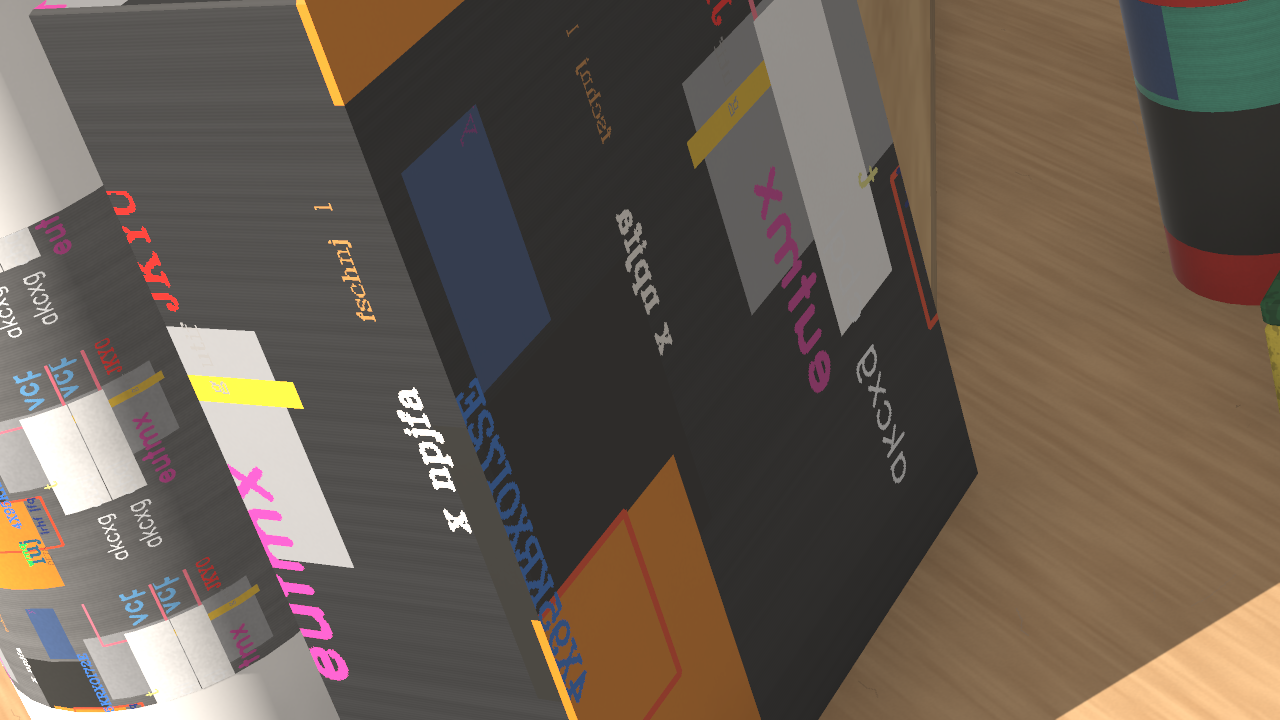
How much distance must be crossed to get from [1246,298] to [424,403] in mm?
277

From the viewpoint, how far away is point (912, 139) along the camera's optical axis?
73.7cm

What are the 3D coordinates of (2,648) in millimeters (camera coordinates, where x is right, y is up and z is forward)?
(-142, -64, 546)

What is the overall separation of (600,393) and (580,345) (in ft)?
0.037

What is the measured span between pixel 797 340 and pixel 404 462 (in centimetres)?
11.2

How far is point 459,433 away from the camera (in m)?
0.423

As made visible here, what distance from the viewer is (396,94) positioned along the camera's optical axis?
1.315 feet

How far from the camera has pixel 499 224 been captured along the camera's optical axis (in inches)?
16.78

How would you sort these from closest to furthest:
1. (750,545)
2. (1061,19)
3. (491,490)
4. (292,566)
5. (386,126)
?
1. (386,126)
2. (491,490)
3. (292,566)
4. (750,545)
5. (1061,19)

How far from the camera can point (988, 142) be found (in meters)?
0.738

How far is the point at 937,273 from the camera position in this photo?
0.681 m

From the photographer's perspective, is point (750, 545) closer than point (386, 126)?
No

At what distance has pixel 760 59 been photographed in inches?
19.58

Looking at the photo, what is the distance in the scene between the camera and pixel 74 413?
19.71 inches

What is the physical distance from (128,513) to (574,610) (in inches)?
4.52

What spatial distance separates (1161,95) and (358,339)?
26.2 centimetres

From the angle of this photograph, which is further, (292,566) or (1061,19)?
(1061,19)

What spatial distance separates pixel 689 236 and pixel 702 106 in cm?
2.6

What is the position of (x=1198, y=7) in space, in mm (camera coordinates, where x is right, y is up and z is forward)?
(133, 84, 581)

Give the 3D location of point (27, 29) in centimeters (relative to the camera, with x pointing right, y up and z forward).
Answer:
(-11.8, 6.4, 47.1)

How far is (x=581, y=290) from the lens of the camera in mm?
448

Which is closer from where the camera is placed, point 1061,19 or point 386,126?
point 386,126

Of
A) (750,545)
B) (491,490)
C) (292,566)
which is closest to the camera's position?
(491,490)
